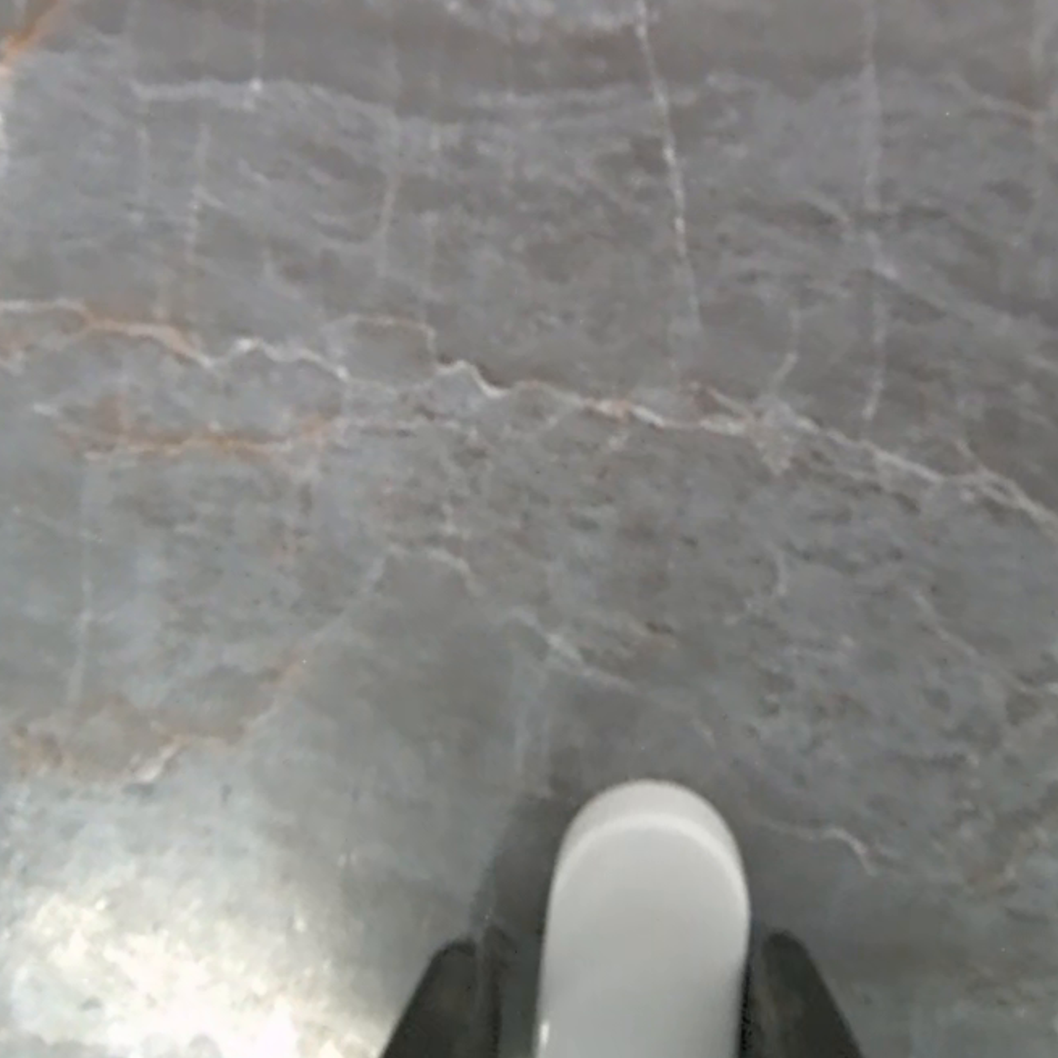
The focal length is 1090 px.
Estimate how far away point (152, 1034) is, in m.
0.098
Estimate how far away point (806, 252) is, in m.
0.091
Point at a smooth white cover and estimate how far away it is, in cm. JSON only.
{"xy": [638, 884], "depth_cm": 9.1}
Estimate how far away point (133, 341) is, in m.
0.093
